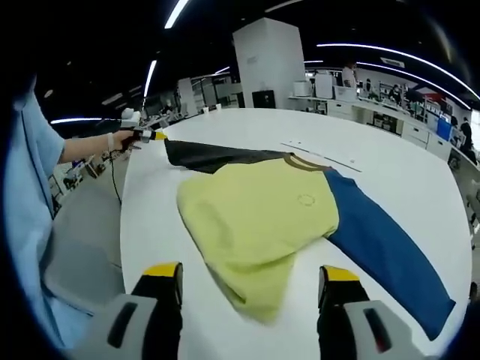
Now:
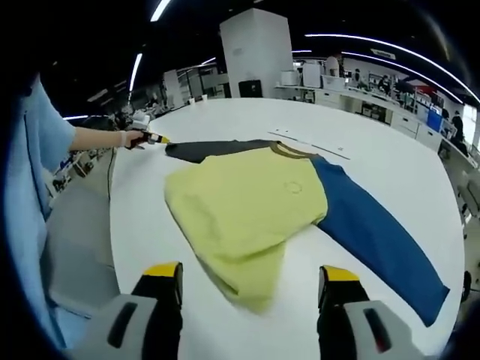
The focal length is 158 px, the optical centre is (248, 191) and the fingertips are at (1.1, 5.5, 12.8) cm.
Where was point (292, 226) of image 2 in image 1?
[303, 237]
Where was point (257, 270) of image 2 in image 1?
[266, 280]
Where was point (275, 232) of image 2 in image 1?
[286, 242]
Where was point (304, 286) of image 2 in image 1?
[310, 296]
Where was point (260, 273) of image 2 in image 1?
[269, 284]
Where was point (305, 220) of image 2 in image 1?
[316, 233]
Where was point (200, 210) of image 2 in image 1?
[213, 218]
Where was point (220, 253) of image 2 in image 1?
[230, 261]
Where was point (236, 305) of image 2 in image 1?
[243, 314]
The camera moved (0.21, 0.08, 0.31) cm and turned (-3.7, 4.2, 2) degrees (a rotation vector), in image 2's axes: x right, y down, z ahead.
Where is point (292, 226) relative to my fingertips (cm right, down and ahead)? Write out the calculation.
Same point in image 1: (303, 237)
Lens distortion: small
Without the rotation = (303, 237) rotated by (3.7, -4.2, -2) degrees = (291, 224)
Shift in y = 224 − 226 = -2 px, too small to triangulate
Depth by eye ≈ 21.8 cm
Right of the camera ≈ 6.3 cm
Down from the camera ≈ 5.0 cm
Offset = (right, down, depth) − fingertips = (6.3, 5.0, 21.8) − (1.1, 5.5, 12.8) = (5.2, -0.5, 9.0) cm
Would closing now pinch that exact spot? no
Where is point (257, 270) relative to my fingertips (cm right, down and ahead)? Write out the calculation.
Same point in image 1: (266, 280)
Lens distortion: too large to triangulate
Depth by eye ≈ 17.7 cm
Right of the camera ≈ 1.2 cm
Down from the camera ≈ 9.7 cm
Offset = (right, down, depth) − fingertips = (1.2, 9.7, 17.7) − (1.1, 5.5, 12.8) = (0.1, 4.2, 4.9) cm
Would closing now pinch that exact spot? no
